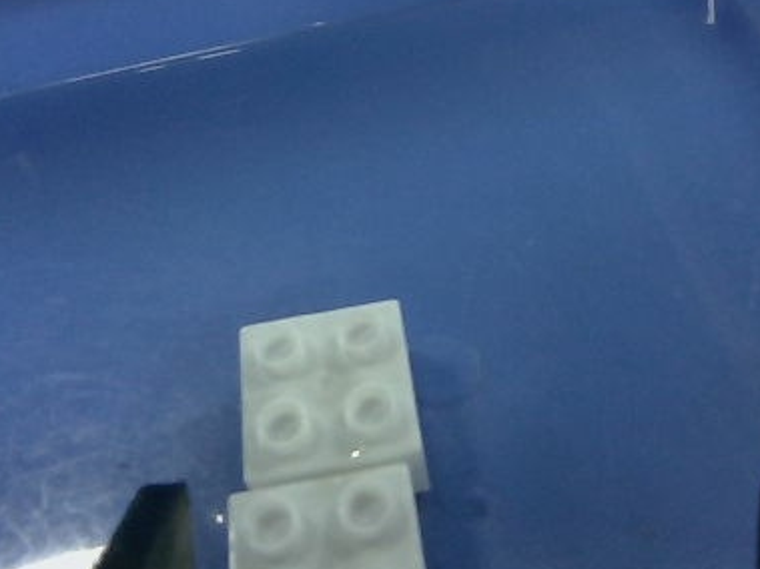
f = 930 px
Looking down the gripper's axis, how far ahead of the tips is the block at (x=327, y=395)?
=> 15 mm
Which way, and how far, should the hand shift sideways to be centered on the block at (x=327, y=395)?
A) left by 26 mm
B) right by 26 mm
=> A
